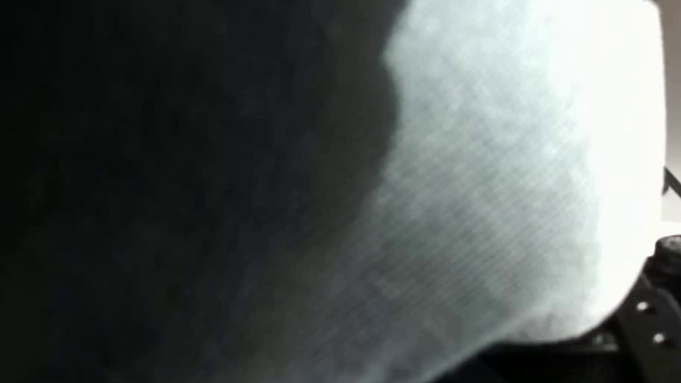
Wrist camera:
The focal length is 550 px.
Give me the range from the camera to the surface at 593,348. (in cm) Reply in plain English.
The surface at 593,348 has a depth from the camera of 8.9 cm.
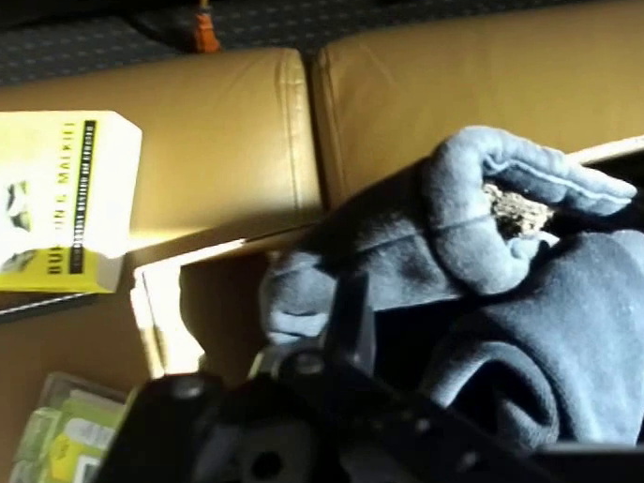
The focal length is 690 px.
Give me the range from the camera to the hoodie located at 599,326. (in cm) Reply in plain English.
The hoodie located at 599,326 has a depth from the camera of 23.3 cm.
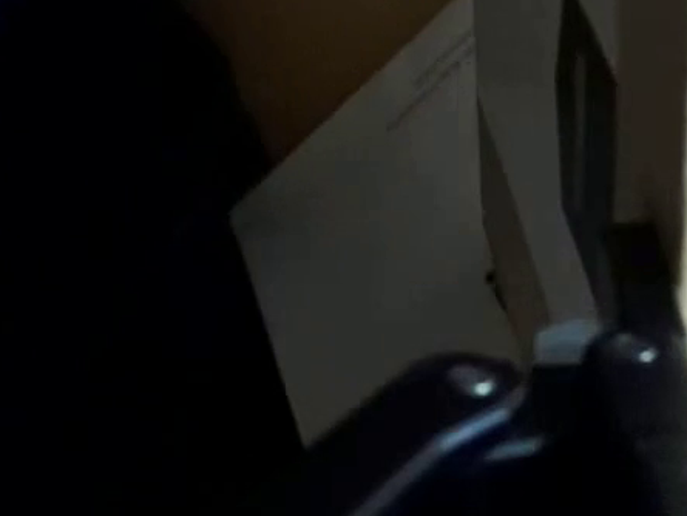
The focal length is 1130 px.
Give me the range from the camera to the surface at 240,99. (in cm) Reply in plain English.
The surface at 240,99 has a depth from the camera of 39.0 cm.
